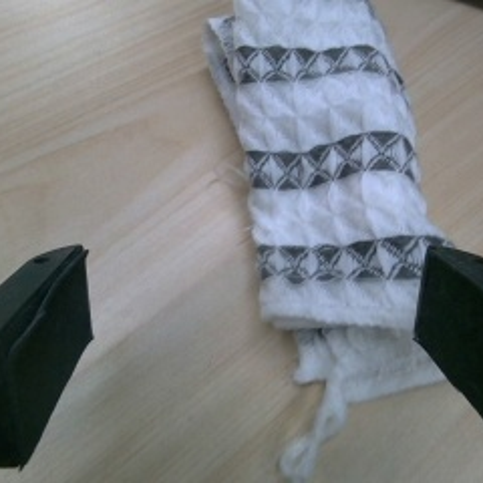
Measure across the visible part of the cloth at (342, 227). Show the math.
Real size ≈ 5.4 cm
Edge pixels: (255, 243), (426, 213)
Apparent size = √((426 - 255)² + (243 - 213)²) = 174 px
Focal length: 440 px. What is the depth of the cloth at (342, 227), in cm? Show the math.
Distance from the camera = focal length · real size / apparent size = 440 · 5.4 / 174 = 13.7 cm
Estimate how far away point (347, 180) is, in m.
0.14
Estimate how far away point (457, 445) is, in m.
0.14
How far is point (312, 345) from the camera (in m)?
0.14
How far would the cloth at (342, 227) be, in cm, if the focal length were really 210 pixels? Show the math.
Distance from the camera = focal length · real size / apparent size = 210 · 5.4 / 174 = 6.5 cm
